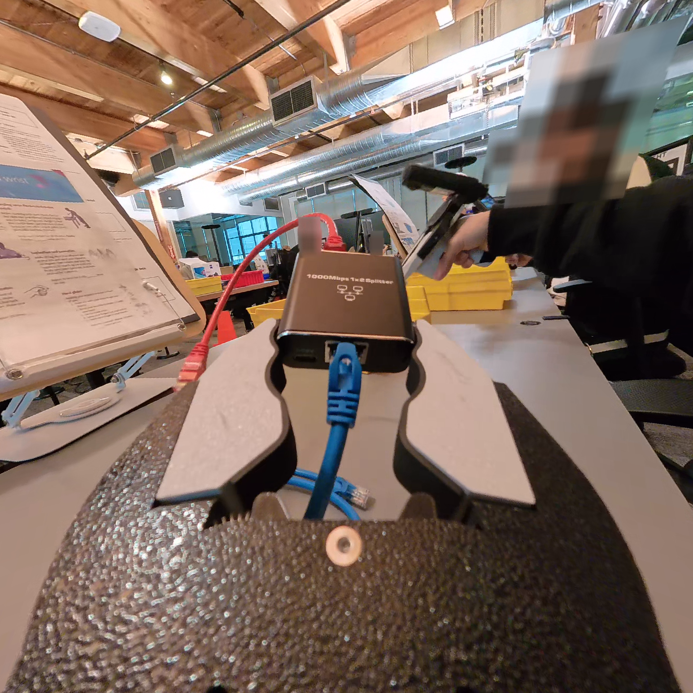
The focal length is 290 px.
(1) Which is nearest the camera out of point (104, 91) and point (91, 483)?
Solution: Point (91, 483) is the nearer one.
(2) depth of point (462, 12)
Solution: It's about 3.06 m away.
(3) Is point (475, 491) located more distant from the camera compared to point (68, 395)? (Y/N)
Solution: N.
(4) How far does point (165, 70) lie from the point of view of this shot?
Solution: Its depth is about 3.64 m.
(5) Point (165, 70) from point (104, 91), distance?
Solution: Roughly 0.77 m in a straight line.
